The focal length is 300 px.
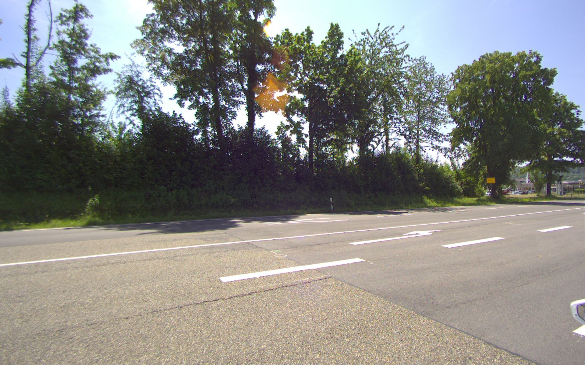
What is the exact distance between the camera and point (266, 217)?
13507 millimetres

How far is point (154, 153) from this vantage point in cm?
1783

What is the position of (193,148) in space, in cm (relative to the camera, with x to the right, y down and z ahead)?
(-642, -221, 1896)

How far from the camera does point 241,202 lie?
19.2 meters

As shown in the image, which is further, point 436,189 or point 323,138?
point 436,189

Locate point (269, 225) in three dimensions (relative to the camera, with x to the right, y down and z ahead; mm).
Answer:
(-912, 1385, 10646)

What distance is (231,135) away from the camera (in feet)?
74.4

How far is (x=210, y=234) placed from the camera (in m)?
8.61

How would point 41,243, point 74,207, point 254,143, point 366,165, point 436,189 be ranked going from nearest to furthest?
point 41,243 < point 74,207 < point 254,143 < point 366,165 < point 436,189

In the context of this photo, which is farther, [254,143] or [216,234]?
[254,143]

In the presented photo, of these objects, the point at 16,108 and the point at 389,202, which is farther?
the point at 389,202

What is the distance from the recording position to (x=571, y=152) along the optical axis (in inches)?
1957

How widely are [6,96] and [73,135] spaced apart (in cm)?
317

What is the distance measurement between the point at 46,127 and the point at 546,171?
223 ft

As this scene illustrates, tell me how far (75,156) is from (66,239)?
9.83 meters

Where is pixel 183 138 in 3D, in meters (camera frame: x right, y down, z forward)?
(-7.13, -2.85, 19.21)

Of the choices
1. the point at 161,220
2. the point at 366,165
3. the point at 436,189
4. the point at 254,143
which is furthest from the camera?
the point at 436,189

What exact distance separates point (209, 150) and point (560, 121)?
5932 centimetres

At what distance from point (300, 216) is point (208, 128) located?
38.4ft

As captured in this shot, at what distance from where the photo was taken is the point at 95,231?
8814 mm

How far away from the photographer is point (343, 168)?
26430 millimetres

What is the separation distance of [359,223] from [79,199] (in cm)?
1360

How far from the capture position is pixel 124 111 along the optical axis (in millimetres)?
17403
